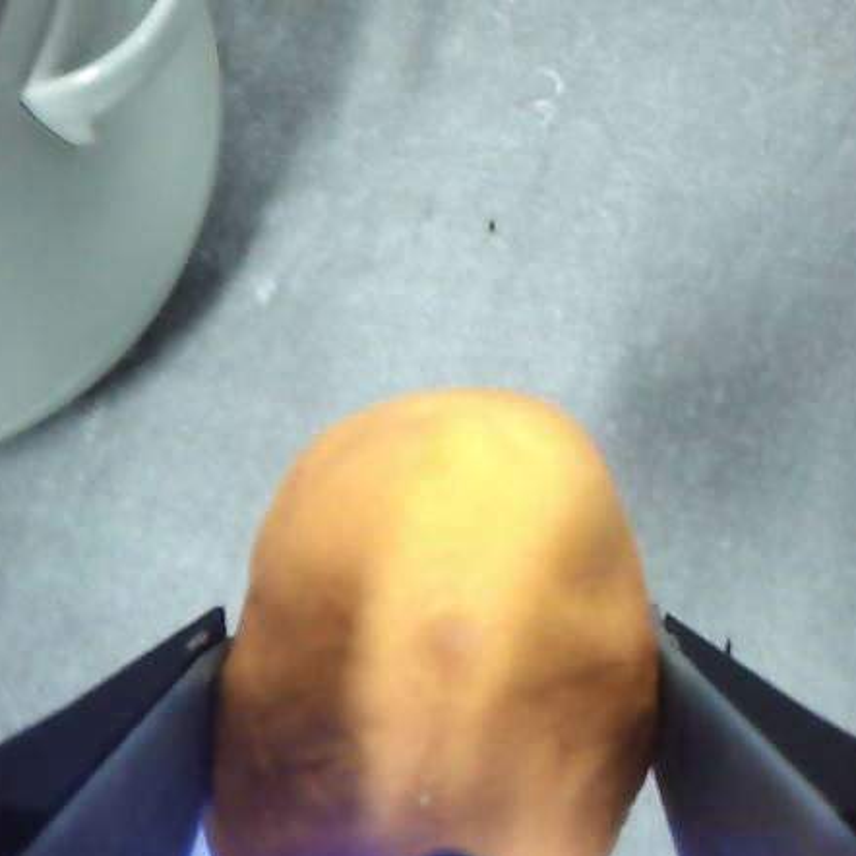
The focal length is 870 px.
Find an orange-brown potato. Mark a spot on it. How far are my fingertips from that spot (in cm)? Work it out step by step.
Where the fingertips would meet: at (434, 630), depth ≈ 13.4 cm
Orange-brown potato: at (430, 642), depth ≈ 9.4 cm
Ahead = object depth − fingertip depth = 9.4 − 13.4 = -4.0 cm
Right of the fingertips ≈ 0.0 cm
Down from the fingertips ≈ -0.6 cm
Distance = √(ahead² + right² + down²) = √((-4.0)² + 0.0² + (-0.6)²) = 4.0 cm
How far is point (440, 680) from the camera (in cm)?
9.3
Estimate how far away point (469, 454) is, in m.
0.107
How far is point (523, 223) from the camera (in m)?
0.317
